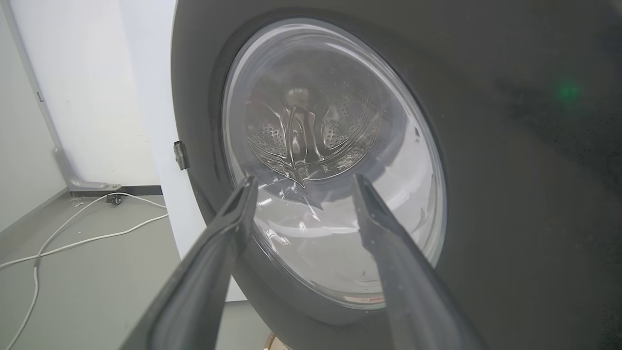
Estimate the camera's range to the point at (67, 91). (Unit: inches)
33.6 inches
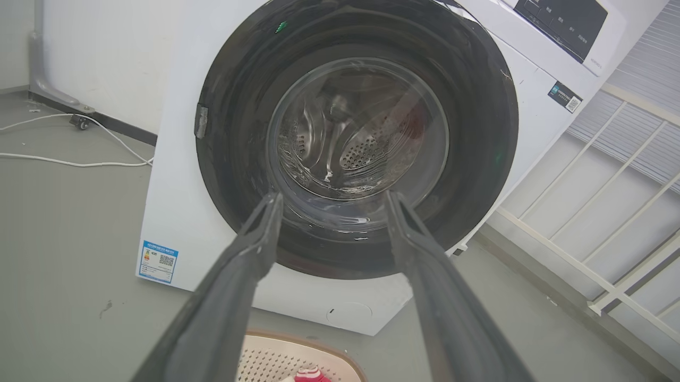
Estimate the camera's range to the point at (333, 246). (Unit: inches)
19.7 inches
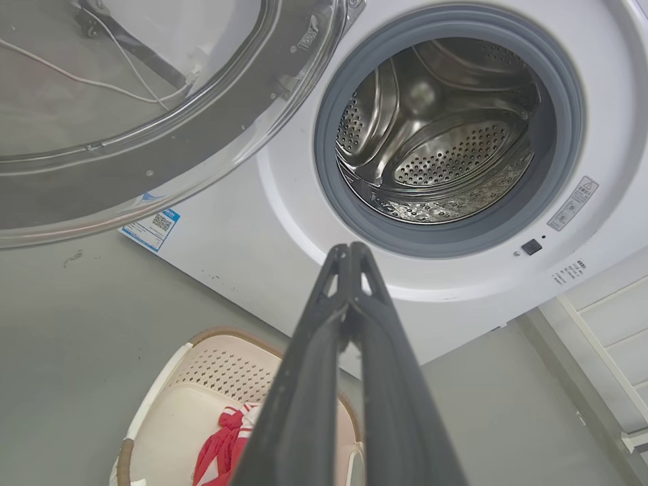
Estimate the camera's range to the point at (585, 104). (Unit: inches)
14.0 inches
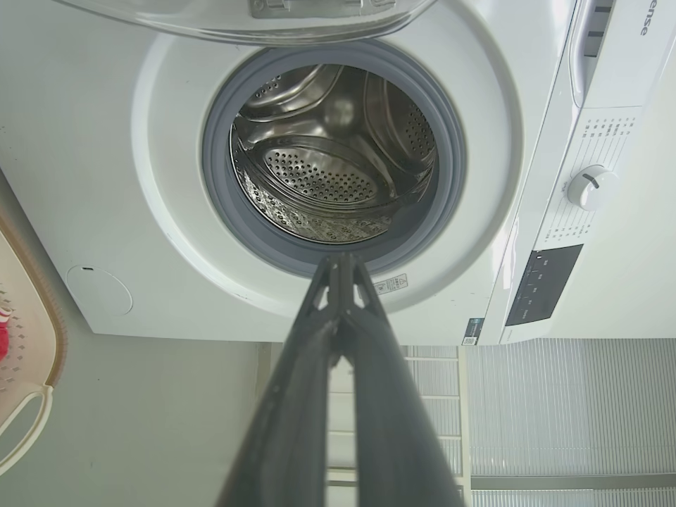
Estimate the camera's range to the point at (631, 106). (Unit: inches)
15.2 inches
